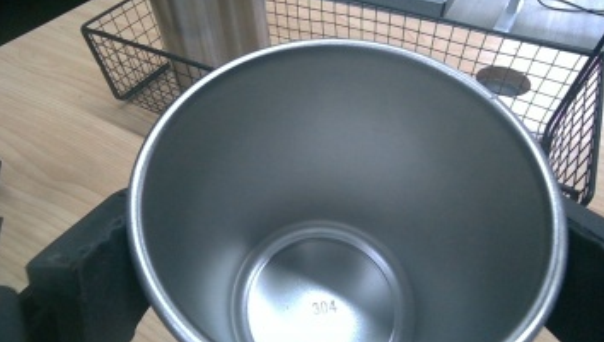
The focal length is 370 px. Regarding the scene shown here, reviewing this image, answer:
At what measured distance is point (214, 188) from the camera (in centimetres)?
9.2

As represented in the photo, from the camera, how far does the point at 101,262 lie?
6.2 centimetres

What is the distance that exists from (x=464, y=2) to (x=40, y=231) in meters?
2.01

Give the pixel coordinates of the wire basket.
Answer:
(587,132)

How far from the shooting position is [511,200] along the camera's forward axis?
79 millimetres

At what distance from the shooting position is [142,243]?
63 millimetres

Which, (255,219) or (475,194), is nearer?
(475,194)

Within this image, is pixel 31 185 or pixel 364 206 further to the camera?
pixel 31 185

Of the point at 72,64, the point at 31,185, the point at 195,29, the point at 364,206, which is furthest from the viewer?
the point at 72,64

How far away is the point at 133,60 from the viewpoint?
41.7cm

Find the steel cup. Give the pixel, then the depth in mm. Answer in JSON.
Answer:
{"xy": [348, 183], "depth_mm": 110}

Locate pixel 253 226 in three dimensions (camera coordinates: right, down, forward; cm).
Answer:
(-1.4, 1.6, 10.9)

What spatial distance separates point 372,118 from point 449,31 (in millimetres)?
394

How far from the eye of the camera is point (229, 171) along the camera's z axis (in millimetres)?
95

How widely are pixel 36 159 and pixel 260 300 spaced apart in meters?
0.31

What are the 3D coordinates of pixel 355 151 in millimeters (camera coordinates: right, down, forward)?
(15, -5, 102)

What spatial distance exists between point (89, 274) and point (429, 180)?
0.08m

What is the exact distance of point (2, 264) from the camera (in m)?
0.25

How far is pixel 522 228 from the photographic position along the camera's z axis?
75mm
